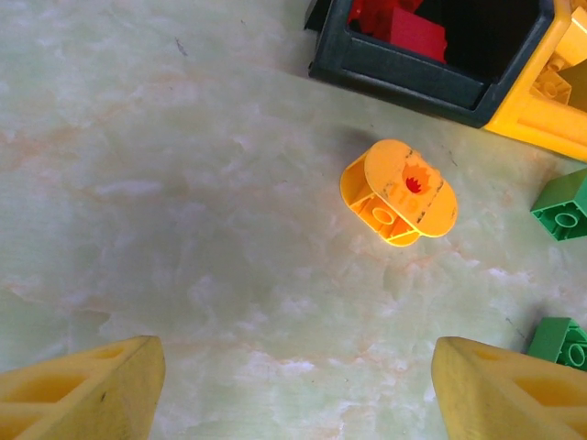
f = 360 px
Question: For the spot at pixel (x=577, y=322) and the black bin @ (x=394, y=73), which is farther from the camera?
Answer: spot at pixel (x=577, y=322)

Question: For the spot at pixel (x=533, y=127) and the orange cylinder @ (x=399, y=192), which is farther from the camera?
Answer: spot at pixel (x=533, y=127)

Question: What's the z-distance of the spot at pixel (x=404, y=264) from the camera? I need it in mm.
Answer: 220

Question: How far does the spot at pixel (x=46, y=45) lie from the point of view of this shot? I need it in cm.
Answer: 18.2

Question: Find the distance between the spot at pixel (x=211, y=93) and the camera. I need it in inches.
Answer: 8.1

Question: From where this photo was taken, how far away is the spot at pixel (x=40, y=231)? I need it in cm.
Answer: 16.2

